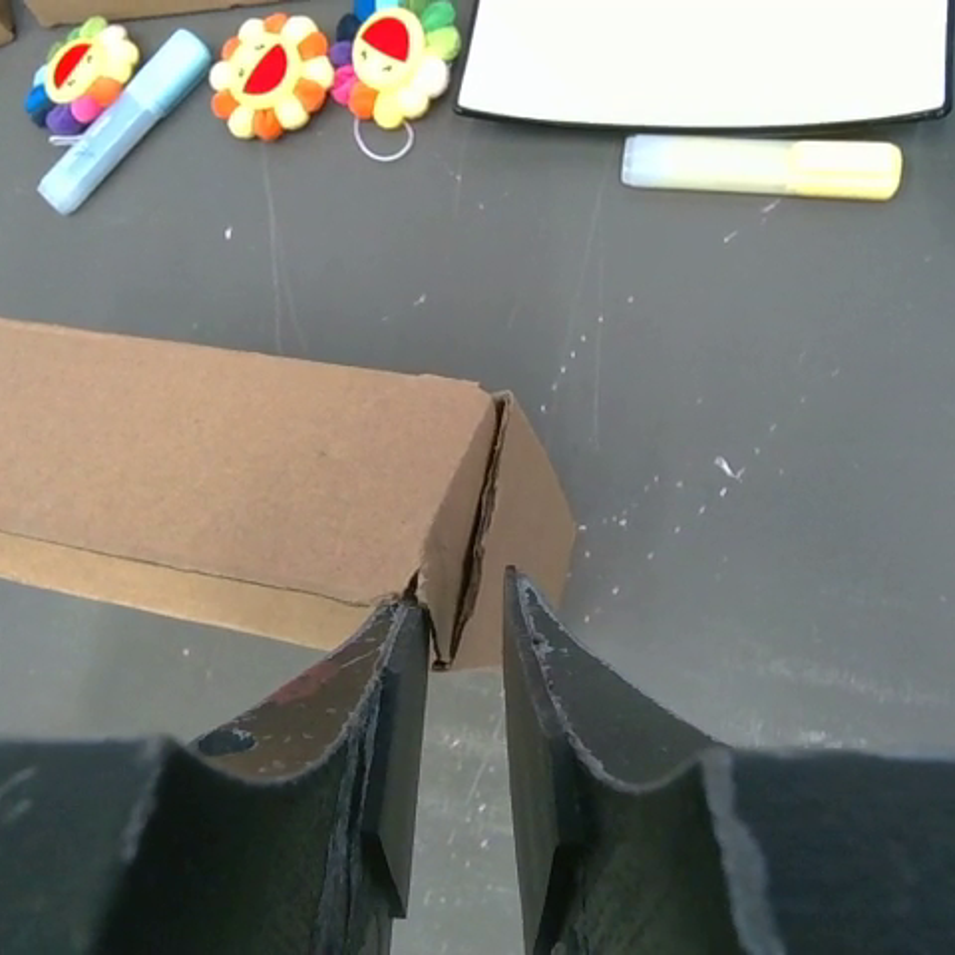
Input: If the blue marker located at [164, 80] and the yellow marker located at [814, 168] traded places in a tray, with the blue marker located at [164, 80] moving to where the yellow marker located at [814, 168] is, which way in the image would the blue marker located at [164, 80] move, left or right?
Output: right
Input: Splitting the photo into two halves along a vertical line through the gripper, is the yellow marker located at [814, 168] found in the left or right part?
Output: right
